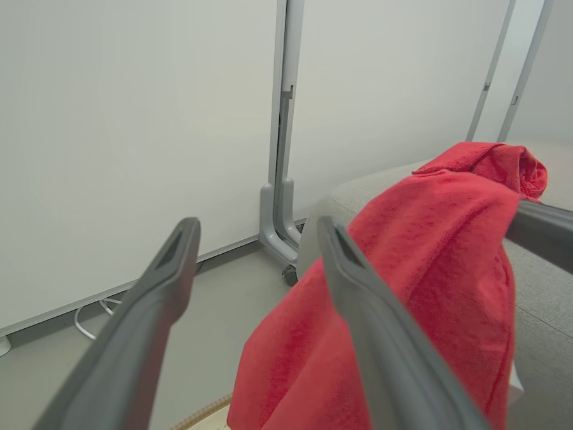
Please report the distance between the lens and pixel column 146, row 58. 54.3 centimetres.
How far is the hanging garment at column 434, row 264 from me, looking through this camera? 14.1 centimetres.
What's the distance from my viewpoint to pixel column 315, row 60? 78.4 centimetres.
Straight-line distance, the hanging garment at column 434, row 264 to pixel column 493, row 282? 2.3 centimetres.
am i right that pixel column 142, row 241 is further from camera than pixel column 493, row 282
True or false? True.
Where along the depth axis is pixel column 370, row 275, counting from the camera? 7.5 centimetres.
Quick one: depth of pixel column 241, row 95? 69.8 centimetres.
